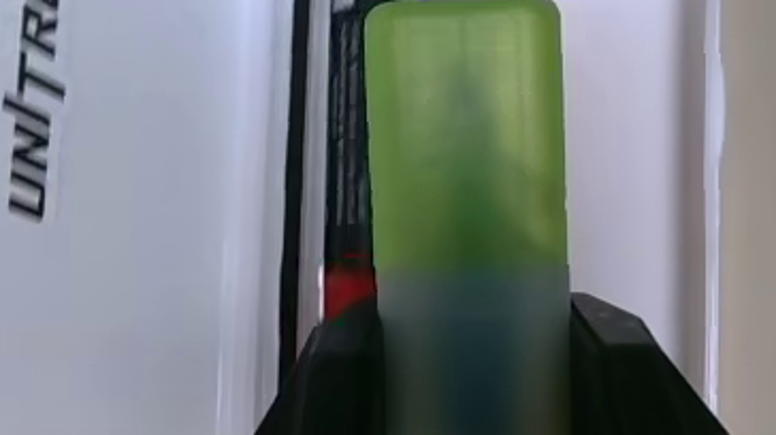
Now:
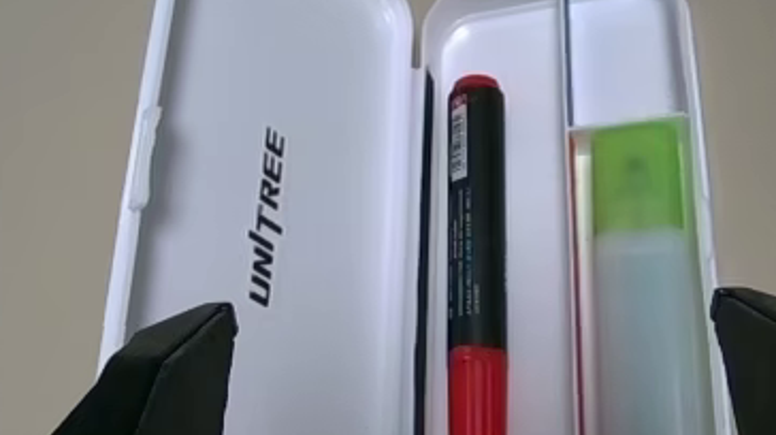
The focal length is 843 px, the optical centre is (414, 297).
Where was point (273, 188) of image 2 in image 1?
[46, 21]
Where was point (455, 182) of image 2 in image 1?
[337, 13]
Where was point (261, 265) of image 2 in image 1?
[27, 153]
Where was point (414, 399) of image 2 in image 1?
[280, 343]
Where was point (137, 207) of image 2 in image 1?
out of view
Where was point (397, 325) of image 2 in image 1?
[256, 232]
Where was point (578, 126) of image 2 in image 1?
out of view
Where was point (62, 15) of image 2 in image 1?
out of view
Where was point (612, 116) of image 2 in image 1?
out of view
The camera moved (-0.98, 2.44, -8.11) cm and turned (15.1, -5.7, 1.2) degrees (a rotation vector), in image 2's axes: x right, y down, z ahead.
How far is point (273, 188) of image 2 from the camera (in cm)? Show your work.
Match in image 1: (46, 21)
Lens distortion: small
Corrected for the turn = (46, 21) rotated by (-15.1, 5.7, -1.2) degrees = (154, 264)
Disparity in x = 154 - 273 = -119 px
Pixels from centre = 154 - 414 = -260 px
Depth = (focal length * move right - pixels from centre * move ahead) / disparity = (843 * (-0.98) - (-260) * (-8.11)) / (-119) = (-826.14 - 2108.6) / (-119) = -2934.74 / (-119) = 24.7 cm
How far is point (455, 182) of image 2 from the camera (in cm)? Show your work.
Match in image 1: (337, 13)
Lens distortion: small
Corrected for the turn = (337, 13) rotated by (-15.1, 5.7, -1.2) degrees = (420, 247)
Disparity in y = 247 - 182 = 65 px
Pixels from centre = 247 - 297 = -50 px
Depth = (focal length * move down - pixels from centre * move ahead) / disparity = (843 * 2.44 - (-50) * (-8.11)) / 65 = (2056.92 - 405.5) / 65 = 1651.42 / 65 = 25.4 cm
